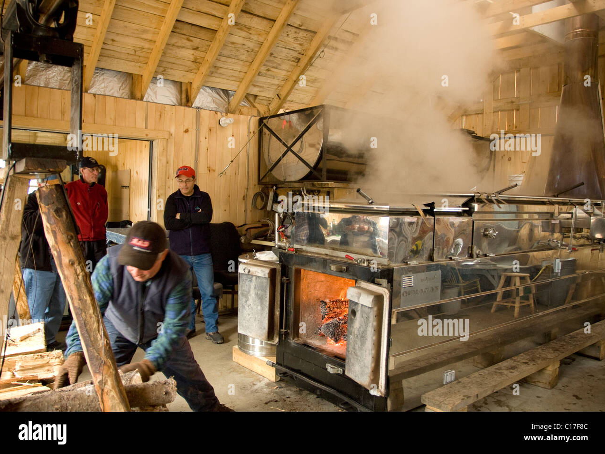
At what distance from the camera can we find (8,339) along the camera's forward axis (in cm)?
325

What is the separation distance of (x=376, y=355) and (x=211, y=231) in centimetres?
351

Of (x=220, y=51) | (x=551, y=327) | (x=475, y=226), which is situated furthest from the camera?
(x=220, y=51)

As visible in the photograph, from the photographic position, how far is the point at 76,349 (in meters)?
2.29

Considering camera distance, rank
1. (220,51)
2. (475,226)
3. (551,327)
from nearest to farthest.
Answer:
(475,226) → (551,327) → (220,51)

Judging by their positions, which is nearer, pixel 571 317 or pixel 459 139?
pixel 571 317

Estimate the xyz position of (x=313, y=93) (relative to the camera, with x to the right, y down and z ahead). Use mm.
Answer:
(176, -2064, 6855)

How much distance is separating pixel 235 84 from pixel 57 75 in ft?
7.33

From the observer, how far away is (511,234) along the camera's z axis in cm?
385

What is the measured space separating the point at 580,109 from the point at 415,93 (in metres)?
2.15

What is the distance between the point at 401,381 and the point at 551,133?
538 cm

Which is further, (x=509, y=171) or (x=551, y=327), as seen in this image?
(x=509, y=171)

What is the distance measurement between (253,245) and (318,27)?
3073mm

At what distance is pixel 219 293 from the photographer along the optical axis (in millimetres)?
4915

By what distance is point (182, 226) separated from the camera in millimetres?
4658

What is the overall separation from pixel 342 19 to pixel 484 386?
15.8ft

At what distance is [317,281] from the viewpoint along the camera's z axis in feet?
12.6

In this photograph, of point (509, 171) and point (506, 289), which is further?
point (509, 171)

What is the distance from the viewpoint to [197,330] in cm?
528

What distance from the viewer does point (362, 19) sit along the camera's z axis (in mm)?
5983

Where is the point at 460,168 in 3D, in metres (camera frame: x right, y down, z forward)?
(2.44, -0.91, 6.86)

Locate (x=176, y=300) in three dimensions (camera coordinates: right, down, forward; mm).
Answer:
(-700, 408, 2462)

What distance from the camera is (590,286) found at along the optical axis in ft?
16.5
